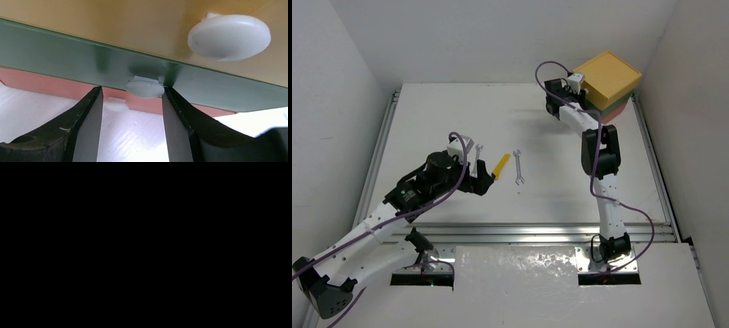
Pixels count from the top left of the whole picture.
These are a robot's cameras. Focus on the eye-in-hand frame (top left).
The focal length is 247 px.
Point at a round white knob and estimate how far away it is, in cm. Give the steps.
Location: (229, 35)
Edges: (188, 35), (271, 40)
Size in the image = √((271 − 188)² + (40 − 35)²) = 83 px
Real size ≈ 2.2 cm
Distance from the camera = focal length × real size / size in the image = 247 × 2.2 / 83 = 6.5 cm
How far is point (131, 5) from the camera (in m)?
0.073
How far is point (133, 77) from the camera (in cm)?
13.3
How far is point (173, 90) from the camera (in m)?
0.133
